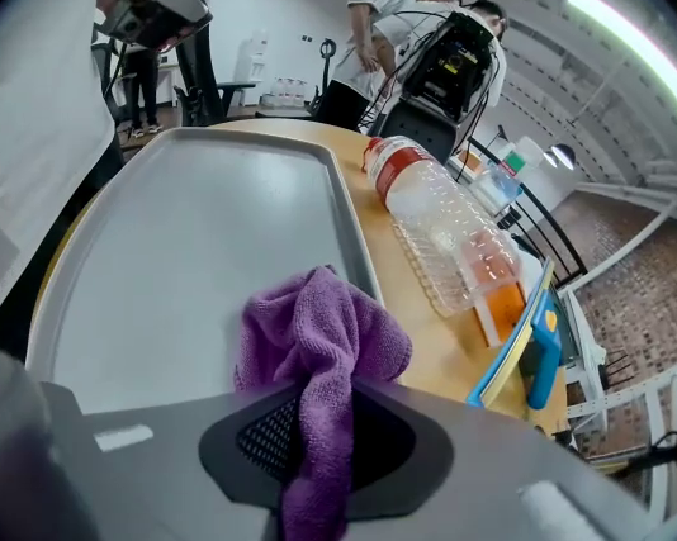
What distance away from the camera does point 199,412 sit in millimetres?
51

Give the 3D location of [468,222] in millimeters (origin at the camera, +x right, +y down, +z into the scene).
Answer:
(141, -54, 185)

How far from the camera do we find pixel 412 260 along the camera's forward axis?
0.24 m

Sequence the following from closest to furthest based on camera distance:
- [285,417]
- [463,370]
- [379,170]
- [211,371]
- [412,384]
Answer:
[285,417]
[211,371]
[412,384]
[463,370]
[379,170]

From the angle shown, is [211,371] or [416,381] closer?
[211,371]

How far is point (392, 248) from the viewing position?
239 mm

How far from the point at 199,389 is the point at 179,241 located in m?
0.12

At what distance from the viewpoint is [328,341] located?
9.8 cm

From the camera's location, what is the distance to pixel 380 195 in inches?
10.93

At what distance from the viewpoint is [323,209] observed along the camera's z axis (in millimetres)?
214

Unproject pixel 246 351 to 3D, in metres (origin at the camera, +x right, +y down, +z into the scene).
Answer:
(-0.061, 0.053, 0.112)

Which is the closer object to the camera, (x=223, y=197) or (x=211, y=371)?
(x=211, y=371)

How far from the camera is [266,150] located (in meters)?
0.25

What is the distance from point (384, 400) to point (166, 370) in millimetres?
127

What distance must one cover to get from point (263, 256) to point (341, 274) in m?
0.07

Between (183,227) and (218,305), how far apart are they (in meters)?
0.09

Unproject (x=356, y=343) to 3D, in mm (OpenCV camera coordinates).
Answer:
(11, 42, 105)

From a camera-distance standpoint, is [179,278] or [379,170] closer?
[179,278]

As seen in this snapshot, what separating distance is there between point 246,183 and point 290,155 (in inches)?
4.17

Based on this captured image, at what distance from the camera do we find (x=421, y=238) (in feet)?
0.74

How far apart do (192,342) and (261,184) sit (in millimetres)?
180

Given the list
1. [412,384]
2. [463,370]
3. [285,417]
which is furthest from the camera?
[463,370]

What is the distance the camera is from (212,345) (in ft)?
0.34
